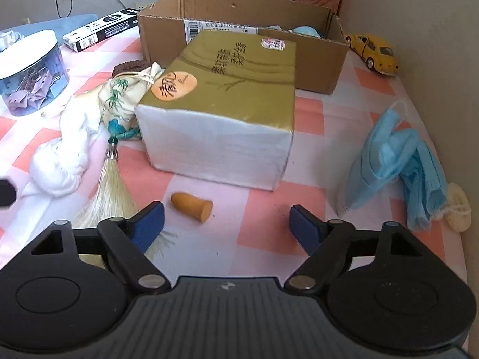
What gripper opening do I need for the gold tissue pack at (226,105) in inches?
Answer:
Roughly 3.5 in.
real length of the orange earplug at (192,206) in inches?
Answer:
My estimate is 1.1 in.
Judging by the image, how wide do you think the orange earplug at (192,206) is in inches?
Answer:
It's about 0.5 in across.
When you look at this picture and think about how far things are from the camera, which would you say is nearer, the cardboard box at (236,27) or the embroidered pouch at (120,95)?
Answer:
The embroidered pouch.
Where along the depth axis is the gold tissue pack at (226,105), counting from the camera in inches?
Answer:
It's about 5.7 in away.
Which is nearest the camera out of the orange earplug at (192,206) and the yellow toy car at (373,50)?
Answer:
The orange earplug, it seems.
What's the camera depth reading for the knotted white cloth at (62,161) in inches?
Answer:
It's roughly 6.0 in from the lens.
